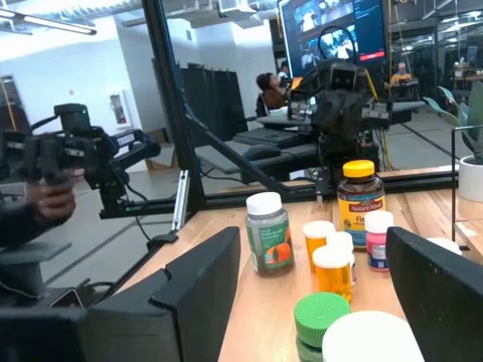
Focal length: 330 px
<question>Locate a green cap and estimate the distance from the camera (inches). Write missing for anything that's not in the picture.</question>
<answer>[321, 309], 10.1 inches</answer>
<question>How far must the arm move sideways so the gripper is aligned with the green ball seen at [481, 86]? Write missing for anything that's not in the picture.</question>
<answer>missing</answer>
